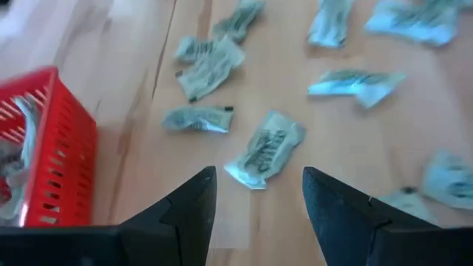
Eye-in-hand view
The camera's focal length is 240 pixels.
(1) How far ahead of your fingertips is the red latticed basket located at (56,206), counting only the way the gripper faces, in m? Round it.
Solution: 0.02 m
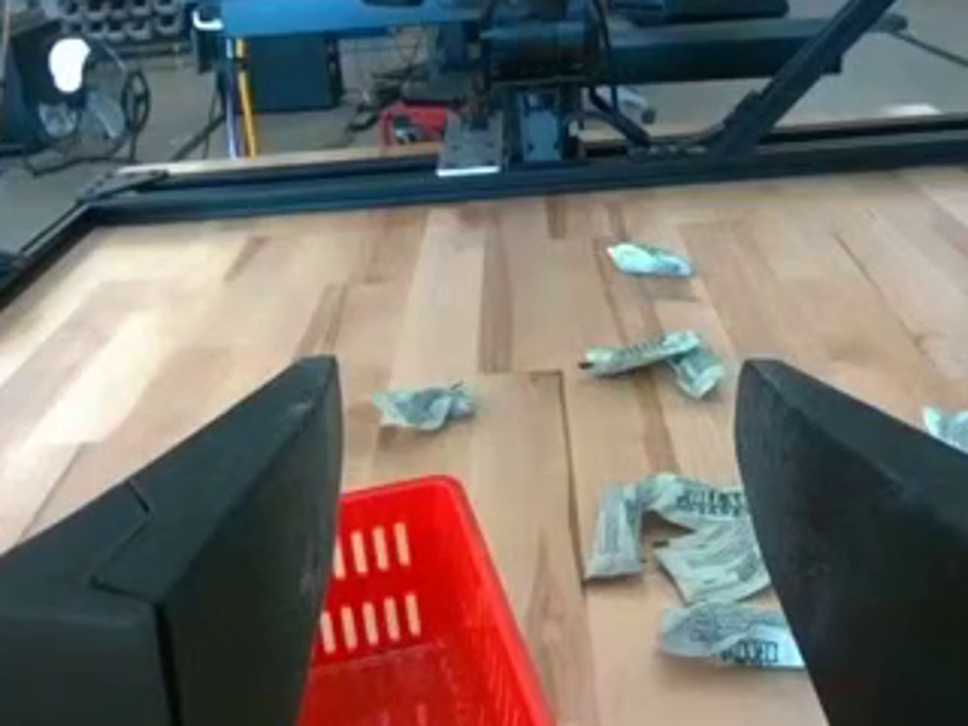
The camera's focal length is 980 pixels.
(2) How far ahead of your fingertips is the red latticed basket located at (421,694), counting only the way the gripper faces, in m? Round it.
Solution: 0.11 m
